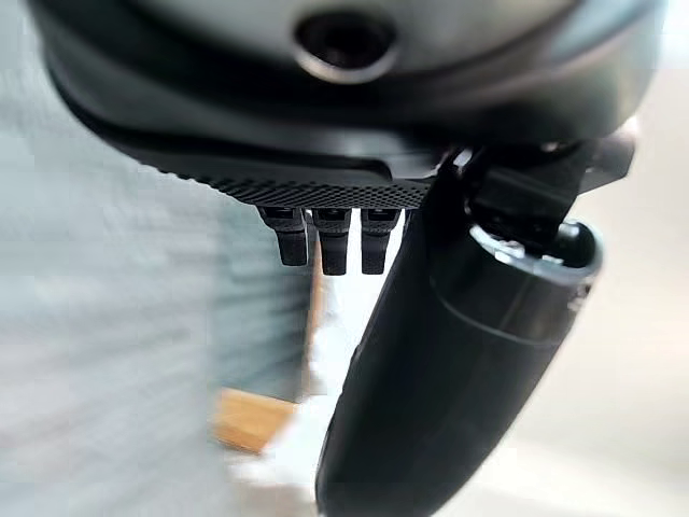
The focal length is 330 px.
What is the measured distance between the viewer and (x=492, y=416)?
60 millimetres

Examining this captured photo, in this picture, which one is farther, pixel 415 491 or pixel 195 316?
pixel 195 316

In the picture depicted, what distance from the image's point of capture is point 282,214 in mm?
123

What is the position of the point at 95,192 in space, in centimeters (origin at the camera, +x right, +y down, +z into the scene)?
(-50.8, -15.2, 62.4)

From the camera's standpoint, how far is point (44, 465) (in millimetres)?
567

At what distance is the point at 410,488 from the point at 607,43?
0.082 m

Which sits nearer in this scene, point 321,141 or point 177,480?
point 321,141

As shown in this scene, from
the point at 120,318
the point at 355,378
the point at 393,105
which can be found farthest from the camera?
the point at 120,318

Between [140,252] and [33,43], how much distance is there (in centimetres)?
39.0

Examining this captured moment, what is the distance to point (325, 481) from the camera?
0.078 meters

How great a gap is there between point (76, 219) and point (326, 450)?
0.746 meters

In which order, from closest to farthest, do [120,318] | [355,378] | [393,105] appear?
1. [393,105]
2. [355,378]
3. [120,318]

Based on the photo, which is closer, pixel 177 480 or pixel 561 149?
pixel 561 149

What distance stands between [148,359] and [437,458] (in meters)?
0.851

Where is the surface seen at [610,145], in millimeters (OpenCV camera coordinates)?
(48, -24, 63)

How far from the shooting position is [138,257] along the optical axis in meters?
0.705

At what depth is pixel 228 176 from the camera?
0.230 feet

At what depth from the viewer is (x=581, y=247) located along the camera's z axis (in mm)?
61

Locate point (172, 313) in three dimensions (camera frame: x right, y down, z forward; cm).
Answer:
(-45.2, 10.1, 78.8)

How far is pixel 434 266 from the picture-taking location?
5.6 cm

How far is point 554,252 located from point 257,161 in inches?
2.34

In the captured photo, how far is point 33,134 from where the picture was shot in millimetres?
535
